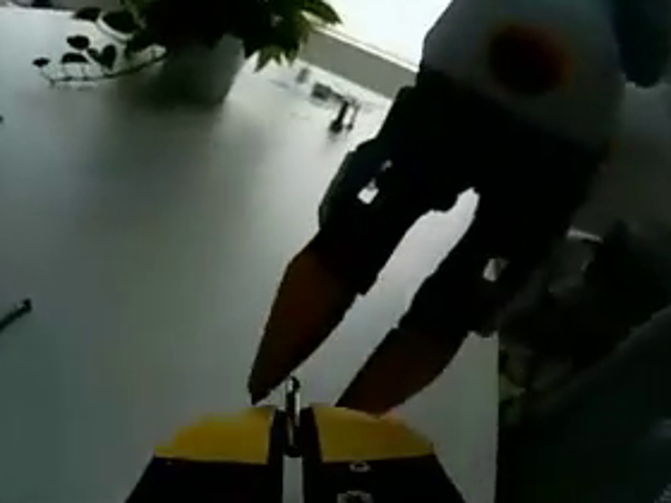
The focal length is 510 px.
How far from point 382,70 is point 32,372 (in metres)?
2.368

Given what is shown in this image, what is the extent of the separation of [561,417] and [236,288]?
26.6 cm

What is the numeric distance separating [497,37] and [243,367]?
0.817 ft

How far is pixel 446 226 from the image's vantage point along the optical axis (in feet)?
2.483

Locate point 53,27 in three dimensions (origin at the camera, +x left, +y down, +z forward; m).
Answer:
(0.619, -0.485, 0.916)

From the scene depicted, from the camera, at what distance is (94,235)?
0.364 meters

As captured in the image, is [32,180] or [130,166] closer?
[32,180]

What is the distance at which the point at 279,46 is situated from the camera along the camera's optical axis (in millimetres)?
792

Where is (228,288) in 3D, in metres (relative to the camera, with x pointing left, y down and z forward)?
(0.082, 0.029, 0.386)

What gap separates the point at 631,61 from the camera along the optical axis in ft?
0.475

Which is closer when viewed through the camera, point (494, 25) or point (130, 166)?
point (494, 25)

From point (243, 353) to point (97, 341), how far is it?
96 mm

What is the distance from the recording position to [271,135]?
2.647 feet

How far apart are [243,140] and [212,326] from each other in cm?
44.8

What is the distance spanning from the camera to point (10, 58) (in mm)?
628

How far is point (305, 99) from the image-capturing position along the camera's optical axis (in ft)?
3.961

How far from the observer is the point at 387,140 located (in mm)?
187

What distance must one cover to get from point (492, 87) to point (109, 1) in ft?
10.984

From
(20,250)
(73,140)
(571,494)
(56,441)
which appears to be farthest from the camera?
(73,140)

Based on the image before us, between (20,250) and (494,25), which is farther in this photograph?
(20,250)

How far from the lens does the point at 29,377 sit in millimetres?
229

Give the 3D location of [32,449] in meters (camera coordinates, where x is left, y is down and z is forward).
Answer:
(0.138, 0.098, 0.196)

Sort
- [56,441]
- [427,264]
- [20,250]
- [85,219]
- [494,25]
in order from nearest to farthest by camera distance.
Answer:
[494,25] < [56,441] < [20,250] < [85,219] < [427,264]
